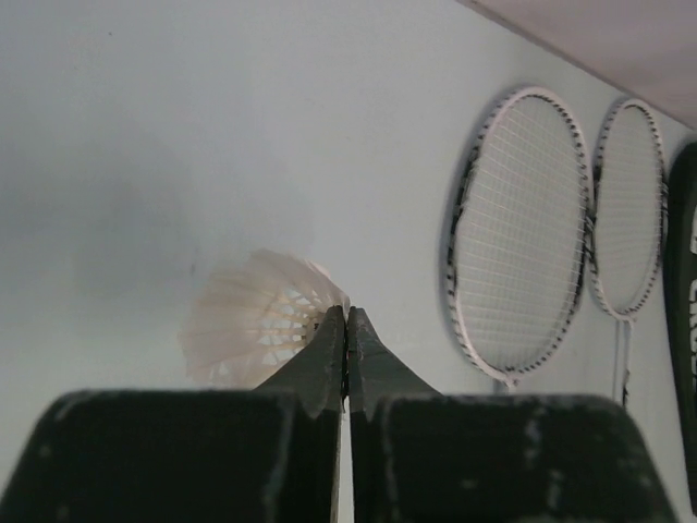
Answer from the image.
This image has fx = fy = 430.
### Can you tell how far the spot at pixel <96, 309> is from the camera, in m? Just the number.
0.170

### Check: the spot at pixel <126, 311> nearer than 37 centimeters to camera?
yes

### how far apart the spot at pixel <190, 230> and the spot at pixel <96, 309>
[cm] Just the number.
4.9

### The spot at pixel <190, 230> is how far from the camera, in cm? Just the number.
18.9

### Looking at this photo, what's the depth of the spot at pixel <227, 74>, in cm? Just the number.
19.2

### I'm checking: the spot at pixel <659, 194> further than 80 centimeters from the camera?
no

